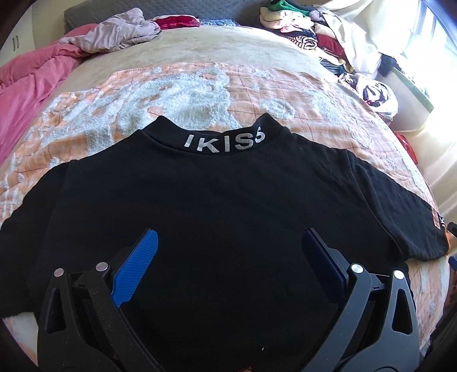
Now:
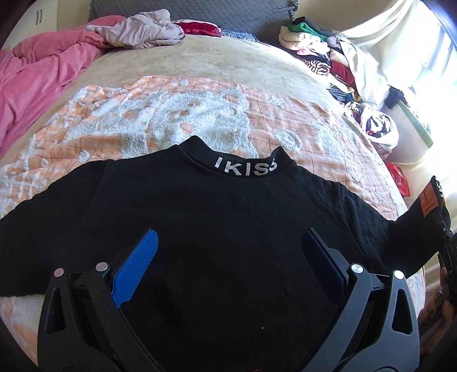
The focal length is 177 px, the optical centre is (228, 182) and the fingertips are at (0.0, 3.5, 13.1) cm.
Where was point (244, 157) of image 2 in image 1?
[223, 131]
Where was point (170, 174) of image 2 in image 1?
[131, 164]
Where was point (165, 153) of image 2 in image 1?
[127, 141]
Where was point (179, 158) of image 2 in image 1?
[143, 144]
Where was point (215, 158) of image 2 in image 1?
[185, 136]
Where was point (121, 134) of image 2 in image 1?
[85, 132]
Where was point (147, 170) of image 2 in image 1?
[109, 164]
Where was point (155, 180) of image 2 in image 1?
[115, 173]
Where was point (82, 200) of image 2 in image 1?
[47, 207]
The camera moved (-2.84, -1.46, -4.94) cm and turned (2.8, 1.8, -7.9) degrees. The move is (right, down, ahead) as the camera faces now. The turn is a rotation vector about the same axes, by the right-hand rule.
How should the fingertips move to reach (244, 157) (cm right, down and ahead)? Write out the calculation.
Same point in image 1: (223, 131)
Lens distortion: small
With the camera's turn undone = (223, 131) rotated by (-2.8, -1.8, 7.9) degrees = (224, 140)
Disparity in x = 224 - 244 = -20 px
Pixels from centre = 224 - 228 = -4 px
Depth = (focal length * move right - pixels from centre * move ahead) / disparity = (177 * (-2.84) - (-4) * (-4.94)) / (-20) = (-502.68 - 19.76) / (-20) = -522.44 / (-20) = 26.1 cm
Right of the camera = (x - centre x) * depth / focal length = (244 - 228) * 26.1 / 177 = 2.4 cm
Down from the camera = (y - centre y) * depth / focal length = (157 - 182) * 26.1 / 177 = -3.7 cm
Offset = (right, down, depth) - fingertips = (2.4, -3.7, 26.1) - (0.0, 3.5, 13.1) = (2.4, -7.2, 13.0) cm
Would the fingertips close on that exact spot? no
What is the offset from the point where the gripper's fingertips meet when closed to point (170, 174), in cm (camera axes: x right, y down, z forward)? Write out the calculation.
Same point in image 1: (131, 164)
Lens distortion: too large to triangulate
Depth by eye ≈ 20.4 cm
Right of the camera ≈ -7.0 cm
Down from the camera ≈ -0.9 cm
Offset = (right, down, depth) - fingertips = (-7.0, -0.9, 20.4) - (0.0, 3.5, 13.1) = (-7.0, -4.4, 7.3) cm
Would the fingertips close on that exact spot? no
